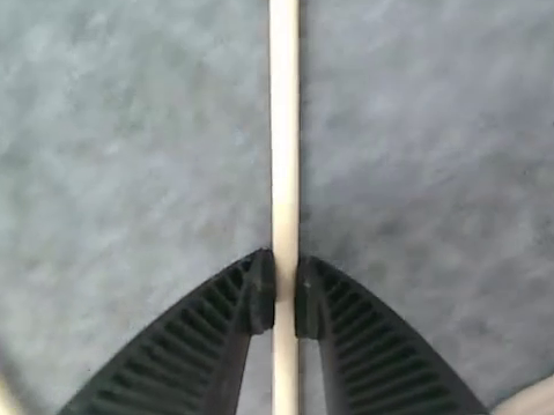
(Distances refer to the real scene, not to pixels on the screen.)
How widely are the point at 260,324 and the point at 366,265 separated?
29 millimetres

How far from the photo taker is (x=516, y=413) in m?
0.127

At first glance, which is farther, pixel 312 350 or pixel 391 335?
pixel 312 350

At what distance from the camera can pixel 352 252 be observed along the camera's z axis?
121 mm

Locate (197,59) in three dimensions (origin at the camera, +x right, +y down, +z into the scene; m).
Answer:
(-0.017, -0.031, 0.111)

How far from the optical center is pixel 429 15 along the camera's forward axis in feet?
0.351

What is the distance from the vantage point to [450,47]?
108 millimetres

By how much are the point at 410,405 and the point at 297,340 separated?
0.139ft

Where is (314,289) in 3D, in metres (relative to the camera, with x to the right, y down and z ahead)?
(0.008, 0.017, 0.110)

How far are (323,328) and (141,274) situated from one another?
0.150 feet

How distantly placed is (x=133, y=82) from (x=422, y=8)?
0.063 metres

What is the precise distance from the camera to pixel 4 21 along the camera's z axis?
0.363ft

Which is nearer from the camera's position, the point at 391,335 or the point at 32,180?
the point at 391,335

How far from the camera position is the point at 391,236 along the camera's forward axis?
0.120m

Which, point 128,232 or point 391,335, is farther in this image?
point 128,232

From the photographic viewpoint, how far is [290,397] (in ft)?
0.419

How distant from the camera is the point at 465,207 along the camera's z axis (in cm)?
11.7
